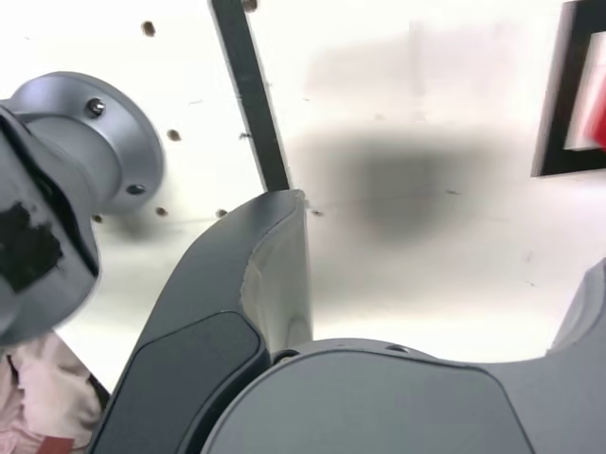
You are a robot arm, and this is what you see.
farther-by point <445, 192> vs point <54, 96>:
0.039 m
